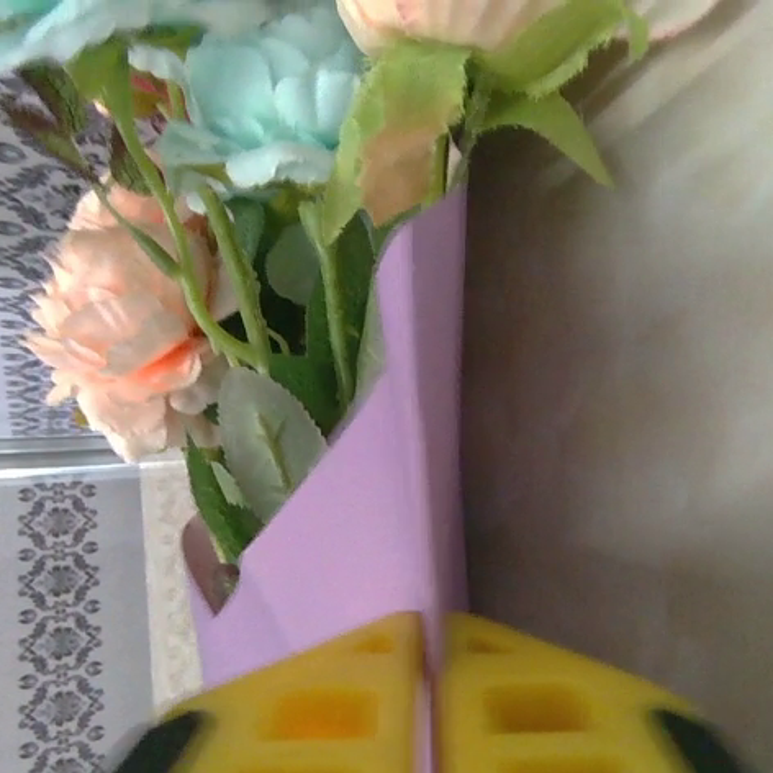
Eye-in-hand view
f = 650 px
Getting the fingertips onto the flowers @ [113, 352] requires moving 3.3 in to the left, 0.4 in up and 3.6 in forward.
